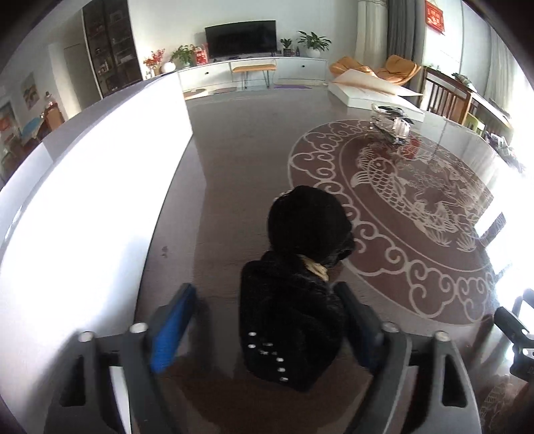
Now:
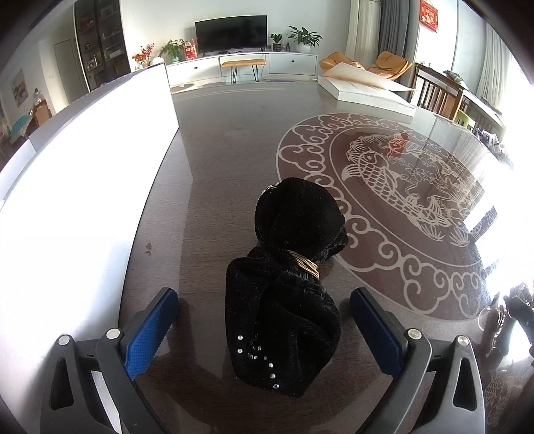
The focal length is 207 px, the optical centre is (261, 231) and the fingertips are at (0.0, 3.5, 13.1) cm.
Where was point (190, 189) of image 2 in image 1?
[204, 195]
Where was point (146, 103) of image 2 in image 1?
[163, 111]
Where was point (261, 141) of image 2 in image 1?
[273, 148]
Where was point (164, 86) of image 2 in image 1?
[179, 94]
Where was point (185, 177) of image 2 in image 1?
[200, 183]
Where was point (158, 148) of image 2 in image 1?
[172, 155]
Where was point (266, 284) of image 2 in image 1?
[276, 285]
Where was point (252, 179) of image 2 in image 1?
[264, 186]
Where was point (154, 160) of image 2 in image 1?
[169, 166]
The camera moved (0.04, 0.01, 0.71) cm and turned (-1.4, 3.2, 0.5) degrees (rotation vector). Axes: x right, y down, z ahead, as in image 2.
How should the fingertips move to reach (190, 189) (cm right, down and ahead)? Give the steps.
Same point in image 1: (204, 195)
Lens distortion: small
With the camera's turn undone = (204, 195) rotated by (1.4, -3.2, -0.5) degrees = (191, 190)
Disparity in x = 191 − 190 = 1 px, too small to triangulate
Depth ≈ 16.9 cm
Right of the camera ≈ -6.2 cm
Down from the camera ≈ -3.7 cm
From the fingertips = (right, down, depth) − fingertips = (-6.2, -3.7, 16.9) − (0.0, 3.5, 13.1) = (-6.2, -7.2, 3.8) cm
Between the fingers? no
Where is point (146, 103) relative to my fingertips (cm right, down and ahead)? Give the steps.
Same point in image 1: (163, 111)
Lens distortion: too large to triangulate
Depth ≈ 14.6 cm
Right of the camera ≈ -11.0 cm
Down from the camera ≈ -12.3 cm
From the fingertips = (right, down, depth) − fingertips = (-11.0, -12.3, 14.6) − (0.0, 3.5, 13.1) = (-11.0, -15.8, 1.5) cm
Between the fingers? no
